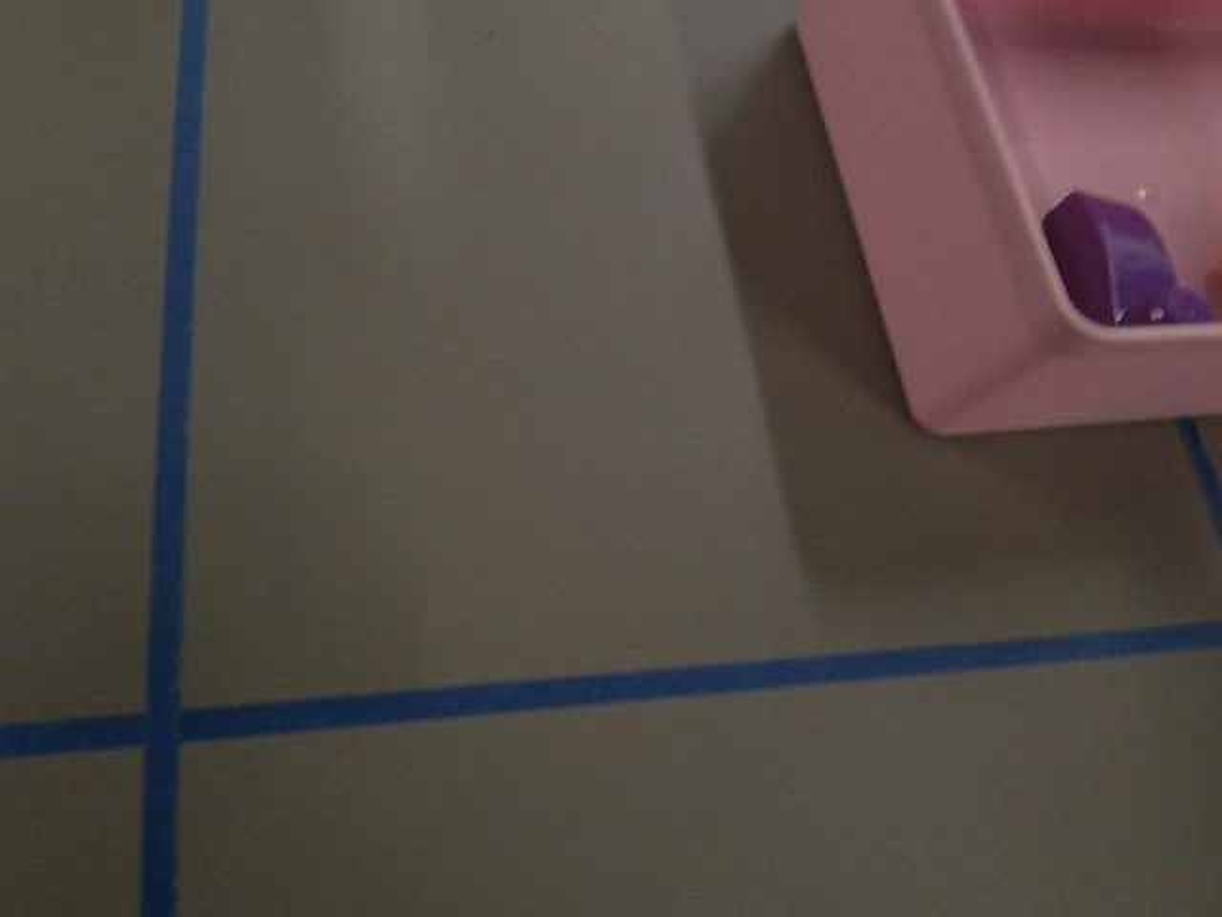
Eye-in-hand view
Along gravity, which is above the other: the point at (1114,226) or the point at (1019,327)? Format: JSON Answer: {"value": "point at (1019,327)"}
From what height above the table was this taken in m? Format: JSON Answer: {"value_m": 0.295}
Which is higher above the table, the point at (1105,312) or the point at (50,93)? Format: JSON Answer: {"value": "point at (1105,312)"}
